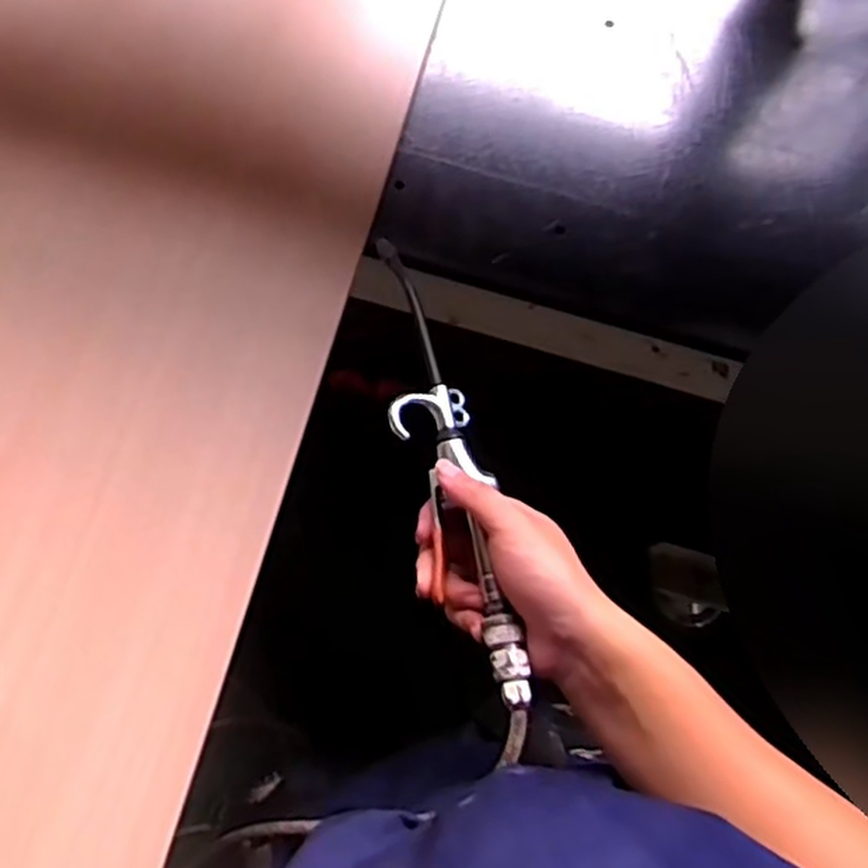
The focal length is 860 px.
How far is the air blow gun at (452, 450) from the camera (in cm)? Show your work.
Endpoints: (375, 240), (517, 707)
True span ≈ 30.6 cm
Span in pixels = √((517 - 375)² + (707 - 240)²) = 488 px
Distance = focal length × true span / span in pixels = 860 × 30.6 / 488 = 53.9 cm
